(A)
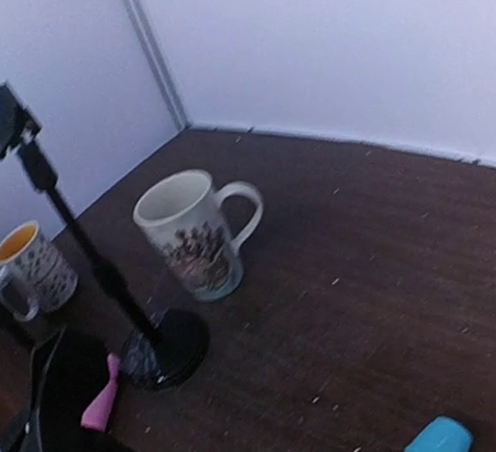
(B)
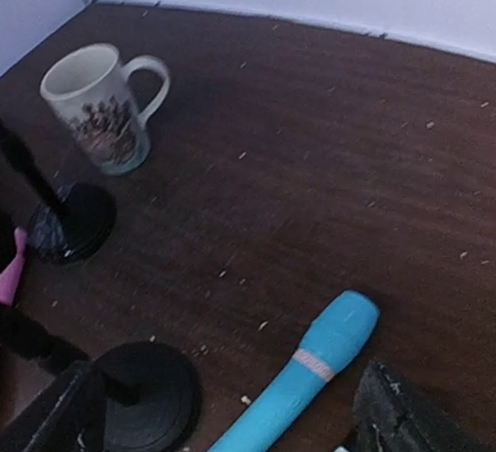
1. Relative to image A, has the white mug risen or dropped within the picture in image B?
Risen.
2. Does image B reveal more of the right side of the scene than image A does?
Yes.
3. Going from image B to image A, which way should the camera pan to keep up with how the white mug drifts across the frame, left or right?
Right.
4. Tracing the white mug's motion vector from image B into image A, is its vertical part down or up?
Down.
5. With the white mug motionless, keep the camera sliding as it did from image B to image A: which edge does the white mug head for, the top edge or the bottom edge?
The bottom edge.
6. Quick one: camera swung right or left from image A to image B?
Right.
